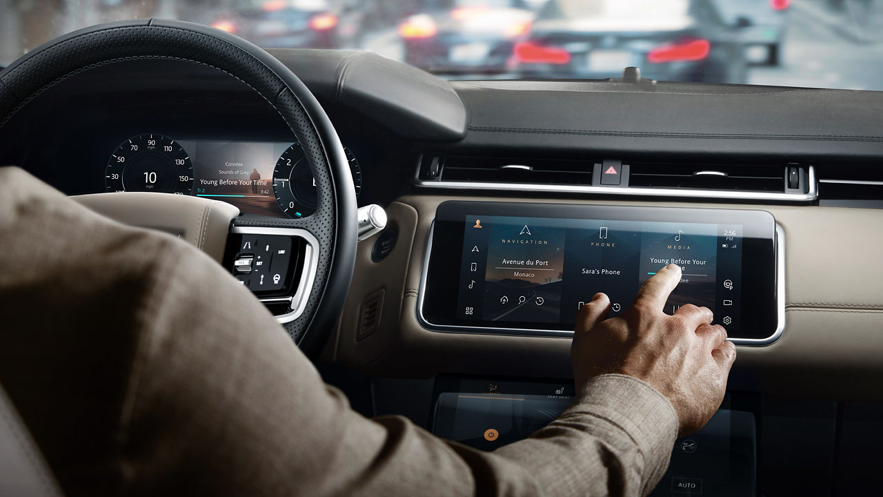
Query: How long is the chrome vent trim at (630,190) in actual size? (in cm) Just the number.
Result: 36.1
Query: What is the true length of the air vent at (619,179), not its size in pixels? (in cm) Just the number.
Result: 36.1
